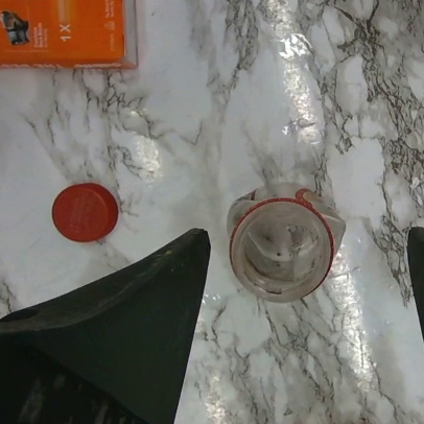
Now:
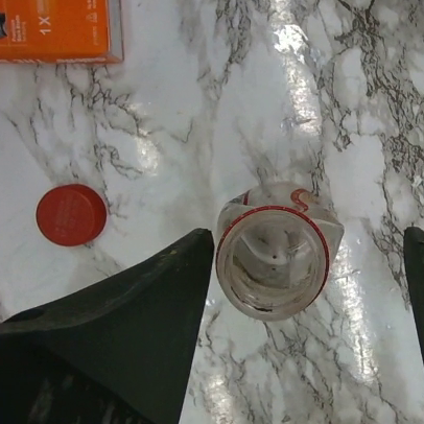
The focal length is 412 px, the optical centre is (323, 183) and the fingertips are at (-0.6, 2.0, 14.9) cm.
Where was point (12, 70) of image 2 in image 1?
[31, 74]
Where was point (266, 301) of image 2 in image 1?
[276, 286]
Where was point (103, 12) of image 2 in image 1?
[120, 20]
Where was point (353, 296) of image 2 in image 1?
[354, 292]
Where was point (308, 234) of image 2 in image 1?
[315, 224]
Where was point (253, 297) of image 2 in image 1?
[263, 282]
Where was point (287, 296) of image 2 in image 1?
[294, 284]
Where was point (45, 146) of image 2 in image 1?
[61, 147]
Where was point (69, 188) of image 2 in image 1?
[83, 187]
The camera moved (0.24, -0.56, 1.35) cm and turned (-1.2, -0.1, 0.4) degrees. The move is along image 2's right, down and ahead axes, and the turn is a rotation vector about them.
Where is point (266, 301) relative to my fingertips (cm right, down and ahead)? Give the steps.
Match in image 1: (276, 286)
Lens distortion: small
Corrected for the turn = (276, 286) rotated by (1.2, 0.1, -0.4) degrees = (278, 277)
Shift in y = 277 - 301 = -24 px
Pixels from centre = 277 - 183 = 94 px
Depth = (focal length · move down - pixels from centre · move ahead) / shift = (412 · (-0.56) - 94 · 1.35) / (-24) = (-230.72 - 126.9) / (-24) = -357.62 / (-24) = 14.9 cm
Right of the camera = (x - centre x) · depth / focal length = (266 - 323) · 14.9 / 412 = -2.1 cm
Down from the camera = (y - centre y) · depth / focal length = (301 - 183) · 14.9 / 412 = 4.3 cm
From the fingertips = (right, down, depth) - fingertips = (-2.1, 4.3, 14.9) - (-0.6, 2.0, 14.9) = (-1.5, 2.3, 0.0) cm
Between the fingers? maybe
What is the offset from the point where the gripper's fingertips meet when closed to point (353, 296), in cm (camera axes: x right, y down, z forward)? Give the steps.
Match in image 1: (354, 292)
Lens distortion: small
Corrected for the turn = (354, 292) rotated by (1.2, 0.1, -0.4) degrees = (355, 283)
Shift in y = 283 - 296 = -13 px
Pixels from centre = 283 - 183 = 100 px
Depth = (focal length · move down - pixels from centre · move ahead) / shift = (412 · (-0.56) - 100 · 1.35) / (-13) = (-230.72 - 135) / (-13) = -365.72 / (-13) = 28.1 cm
Right of the camera = (x - centre x) · depth / focal length = (353 - 323) · 28.1 / 412 = 2.0 cm
Down from the camera = (y - centre y) · depth / focal length = (296 - 183) · 28.1 / 412 = 7.7 cm
From the fingertips = (right, down, depth) - fingertips = (2.0, 7.7, 28.1) - (-0.6, 2.0, 14.9) = (2.6, 5.7, 13.2) cm
Between the fingers? no
